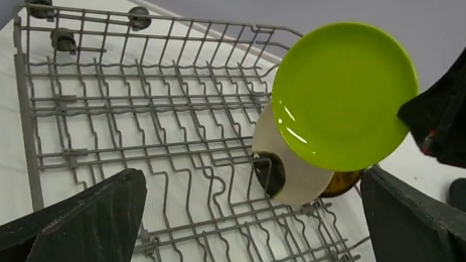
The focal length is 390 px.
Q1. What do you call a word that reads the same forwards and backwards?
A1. A word that reads the same forwards and backwards is called a palindrome.

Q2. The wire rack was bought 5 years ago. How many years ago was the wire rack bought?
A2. The wire rack was bought 5 years ago.

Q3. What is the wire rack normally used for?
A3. Holding dishes

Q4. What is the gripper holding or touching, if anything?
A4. A green plate

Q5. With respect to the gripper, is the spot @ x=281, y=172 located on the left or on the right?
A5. Right.

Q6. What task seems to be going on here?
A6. Loading or unloading a dish rack

